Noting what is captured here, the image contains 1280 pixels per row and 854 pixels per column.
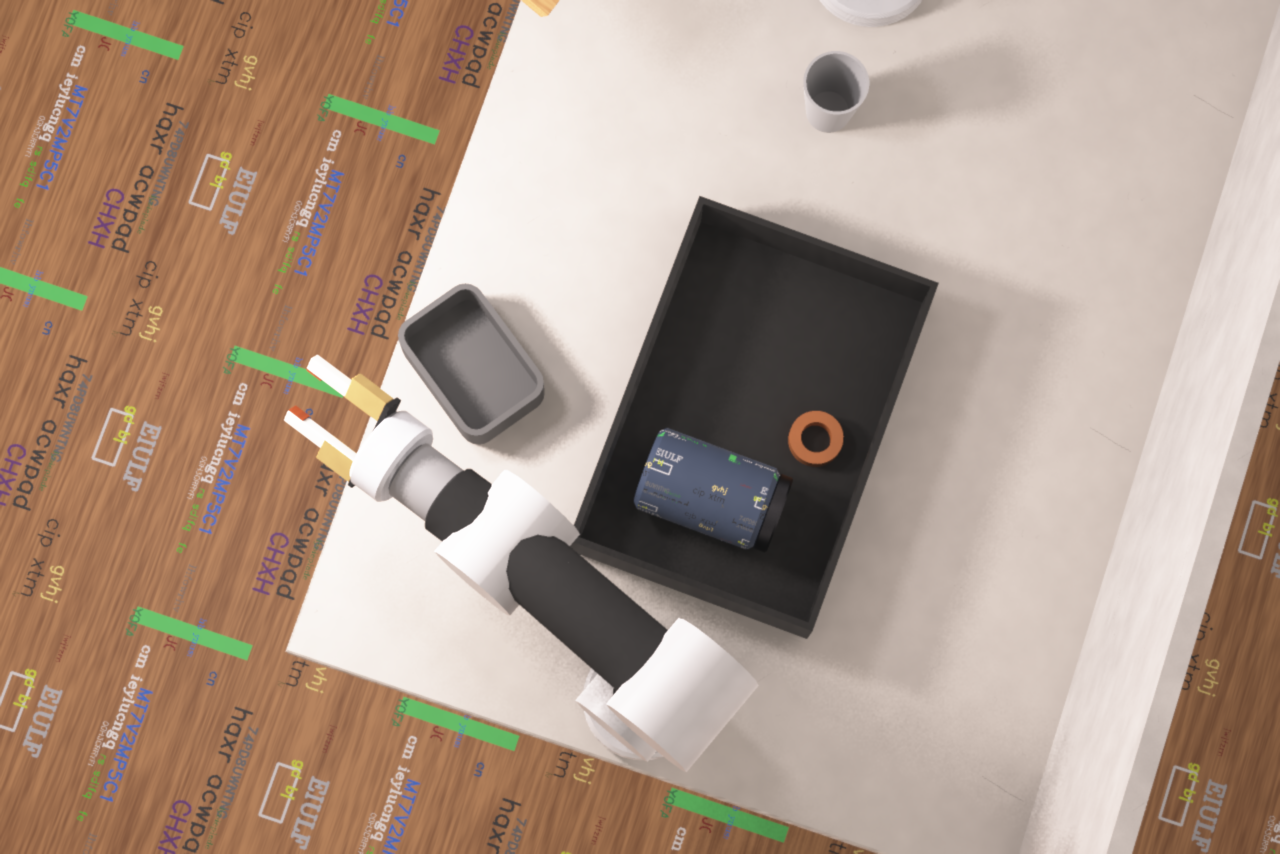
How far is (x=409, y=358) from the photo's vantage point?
280.1 centimetres

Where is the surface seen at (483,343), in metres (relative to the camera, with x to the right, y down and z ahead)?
(-0.162, -0.087, 2.847)

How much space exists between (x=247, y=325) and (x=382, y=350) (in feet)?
0.604

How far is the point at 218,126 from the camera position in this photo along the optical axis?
12.197 feet

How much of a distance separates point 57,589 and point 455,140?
0.801 m

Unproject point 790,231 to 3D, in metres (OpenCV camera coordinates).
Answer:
(0.154, -0.200, 2.799)

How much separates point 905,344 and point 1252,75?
1.563 feet

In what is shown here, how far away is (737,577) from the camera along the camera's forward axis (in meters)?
2.807

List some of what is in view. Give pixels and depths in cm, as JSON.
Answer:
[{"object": "jar", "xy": [712, 490], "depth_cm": 273.5}, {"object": "cup", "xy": [834, 90], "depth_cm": 289.7}]

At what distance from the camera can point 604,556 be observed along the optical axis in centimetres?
275.6

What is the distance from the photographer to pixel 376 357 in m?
3.663

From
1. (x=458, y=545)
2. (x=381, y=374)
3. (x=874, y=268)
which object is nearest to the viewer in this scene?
(x=458, y=545)

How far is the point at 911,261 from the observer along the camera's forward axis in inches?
113.10

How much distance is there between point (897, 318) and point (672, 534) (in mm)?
327

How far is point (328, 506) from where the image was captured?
3626 millimetres

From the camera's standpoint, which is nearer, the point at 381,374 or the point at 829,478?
the point at 829,478

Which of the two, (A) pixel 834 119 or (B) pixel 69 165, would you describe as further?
(B) pixel 69 165

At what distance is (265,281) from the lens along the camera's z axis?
368.0 cm
